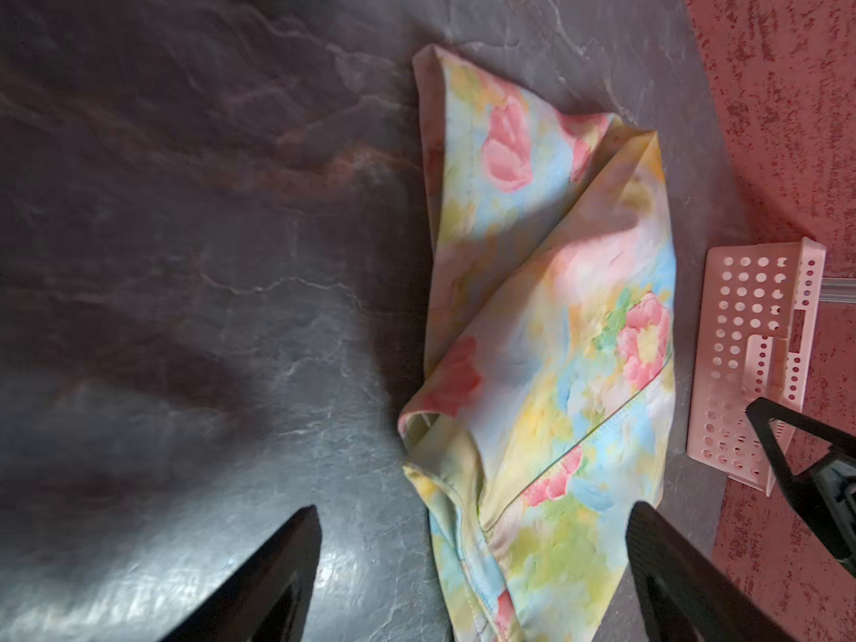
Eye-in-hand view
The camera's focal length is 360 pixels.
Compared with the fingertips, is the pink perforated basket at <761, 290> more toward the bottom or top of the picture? Top
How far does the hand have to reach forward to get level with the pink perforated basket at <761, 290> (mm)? Approx. 280 mm
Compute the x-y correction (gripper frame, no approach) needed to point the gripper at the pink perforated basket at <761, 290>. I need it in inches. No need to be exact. 12 in to the right / 2 in down
